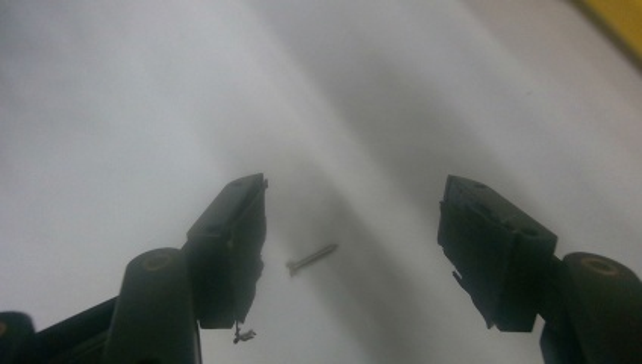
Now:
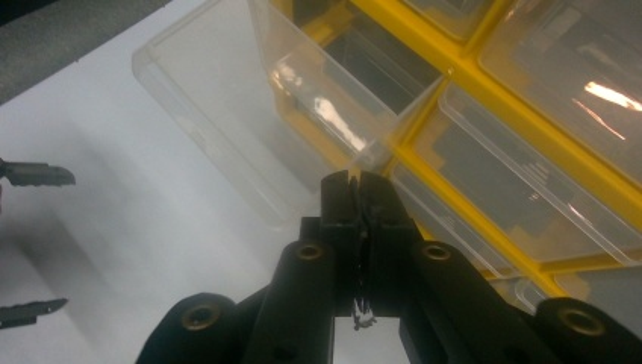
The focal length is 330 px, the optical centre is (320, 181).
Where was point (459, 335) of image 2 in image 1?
on the gripper
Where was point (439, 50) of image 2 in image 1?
out of view
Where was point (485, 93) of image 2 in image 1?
out of view
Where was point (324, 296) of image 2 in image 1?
on the gripper
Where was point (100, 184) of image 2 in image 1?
out of view
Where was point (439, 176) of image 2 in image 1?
out of view
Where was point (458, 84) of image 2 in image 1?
out of view
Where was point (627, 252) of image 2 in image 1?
out of view
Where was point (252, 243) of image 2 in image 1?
[291, 33]
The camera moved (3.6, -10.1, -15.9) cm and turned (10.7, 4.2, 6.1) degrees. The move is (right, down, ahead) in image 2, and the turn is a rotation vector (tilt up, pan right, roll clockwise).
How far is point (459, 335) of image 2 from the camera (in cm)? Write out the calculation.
In image 1: it moves with the camera, so can't triangulate
Estimated depth ≈ 5.0 cm
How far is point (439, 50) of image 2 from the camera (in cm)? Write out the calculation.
In image 1: out of view, so can't triangulate
Estimated depth ≈ 15.1 cm
